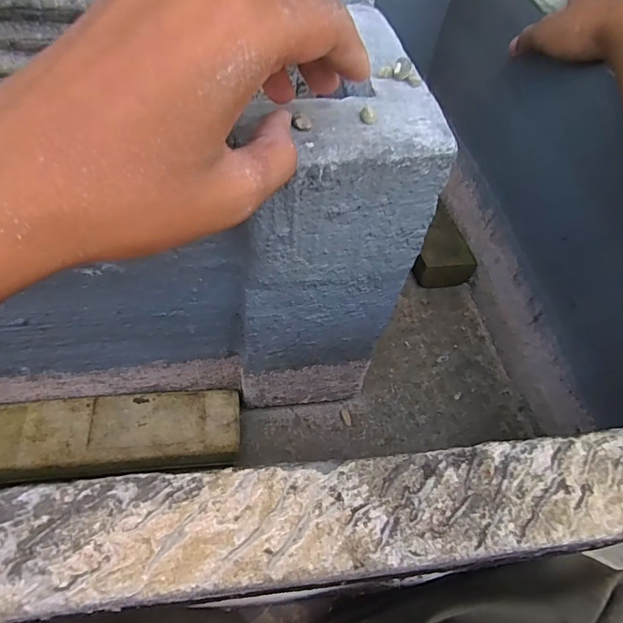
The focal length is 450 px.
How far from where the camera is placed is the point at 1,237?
10.8 cm

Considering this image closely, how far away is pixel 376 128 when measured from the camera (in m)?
0.215

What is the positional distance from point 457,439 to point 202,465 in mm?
226

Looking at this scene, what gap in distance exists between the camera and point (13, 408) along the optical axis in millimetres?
327

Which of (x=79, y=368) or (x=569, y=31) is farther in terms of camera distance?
(x=569, y=31)

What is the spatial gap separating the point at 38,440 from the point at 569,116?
0.485m

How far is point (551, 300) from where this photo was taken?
1.311ft

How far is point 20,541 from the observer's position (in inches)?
4.67

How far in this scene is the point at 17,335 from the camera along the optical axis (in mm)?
275

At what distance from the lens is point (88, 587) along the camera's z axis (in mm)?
113

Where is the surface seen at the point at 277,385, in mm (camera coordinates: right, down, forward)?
(-28, 61, 354)

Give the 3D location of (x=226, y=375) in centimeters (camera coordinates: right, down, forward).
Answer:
(-7.0, 5.3, 35.9)

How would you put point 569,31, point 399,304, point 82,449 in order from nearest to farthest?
1. point 82,449
2. point 569,31
3. point 399,304

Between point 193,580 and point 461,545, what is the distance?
0.263 feet

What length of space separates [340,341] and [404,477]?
18.1 centimetres

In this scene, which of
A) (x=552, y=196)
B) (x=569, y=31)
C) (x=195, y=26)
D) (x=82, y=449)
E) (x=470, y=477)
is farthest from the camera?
(x=552, y=196)

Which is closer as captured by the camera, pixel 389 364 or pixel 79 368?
pixel 79 368

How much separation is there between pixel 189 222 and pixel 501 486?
13.3 cm

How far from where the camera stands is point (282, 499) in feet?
0.448

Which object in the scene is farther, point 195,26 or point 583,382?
point 583,382

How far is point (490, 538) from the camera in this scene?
138 millimetres

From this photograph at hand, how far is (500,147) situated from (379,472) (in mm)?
427

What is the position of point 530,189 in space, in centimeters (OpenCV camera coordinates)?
(19.7, -10.9, 43.2)
